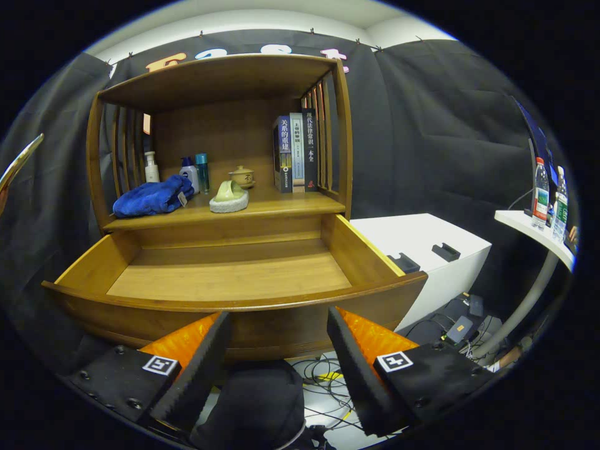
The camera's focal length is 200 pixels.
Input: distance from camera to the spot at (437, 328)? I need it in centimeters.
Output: 46.2 cm, roughly.
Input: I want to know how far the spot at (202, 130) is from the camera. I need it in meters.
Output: Around 0.600 m.
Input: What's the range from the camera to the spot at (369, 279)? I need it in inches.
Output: Roughly 11.0 in.
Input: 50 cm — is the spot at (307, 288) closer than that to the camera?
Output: Yes.
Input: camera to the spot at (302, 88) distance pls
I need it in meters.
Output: Somewhere near 0.507 m.
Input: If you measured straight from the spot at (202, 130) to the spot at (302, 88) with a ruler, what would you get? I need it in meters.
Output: About 0.386 m.
